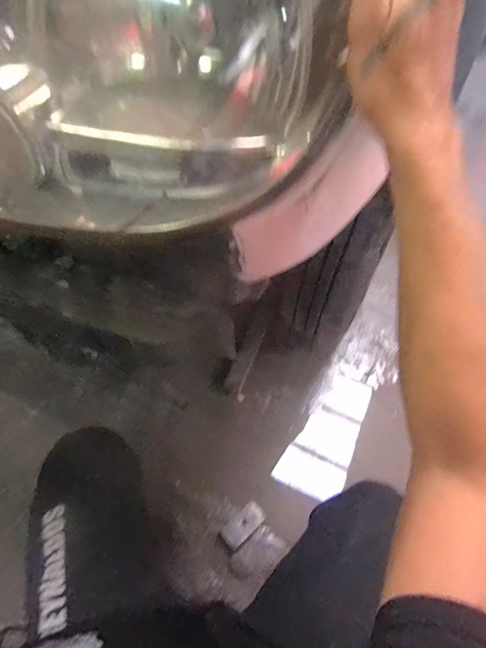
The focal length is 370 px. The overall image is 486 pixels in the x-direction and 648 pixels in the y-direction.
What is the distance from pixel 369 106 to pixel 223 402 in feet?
2.66

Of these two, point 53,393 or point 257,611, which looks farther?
point 53,393

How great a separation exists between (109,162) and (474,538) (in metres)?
0.39

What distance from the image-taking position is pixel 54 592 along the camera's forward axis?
0.52 m

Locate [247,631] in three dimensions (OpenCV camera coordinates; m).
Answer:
(0.007, 0.442, 0.538)

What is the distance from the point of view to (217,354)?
99.6cm

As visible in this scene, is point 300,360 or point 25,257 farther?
point 300,360

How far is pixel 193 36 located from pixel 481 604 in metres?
0.43

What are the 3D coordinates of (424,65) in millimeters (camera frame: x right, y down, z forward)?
(109, -156, 225)

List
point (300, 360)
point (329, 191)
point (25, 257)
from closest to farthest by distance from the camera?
point (329, 191) < point (25, 257) < point (300, 360)

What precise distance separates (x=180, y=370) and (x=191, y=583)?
470mm

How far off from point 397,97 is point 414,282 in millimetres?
121

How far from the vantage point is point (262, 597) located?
0.58m

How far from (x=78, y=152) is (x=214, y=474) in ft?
2.50

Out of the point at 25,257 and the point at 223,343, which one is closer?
the point at 25,257

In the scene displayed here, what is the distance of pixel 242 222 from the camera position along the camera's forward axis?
0.31 meters

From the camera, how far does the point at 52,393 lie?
972mm

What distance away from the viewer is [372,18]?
0.712 feet

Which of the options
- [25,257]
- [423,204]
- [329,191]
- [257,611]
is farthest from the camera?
[257,611]

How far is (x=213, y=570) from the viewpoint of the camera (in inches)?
30.50

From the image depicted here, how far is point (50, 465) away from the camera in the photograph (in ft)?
2.23

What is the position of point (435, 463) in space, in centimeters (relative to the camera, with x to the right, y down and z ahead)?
(13.8, 9.9, 26.7)

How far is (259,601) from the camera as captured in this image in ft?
1.90
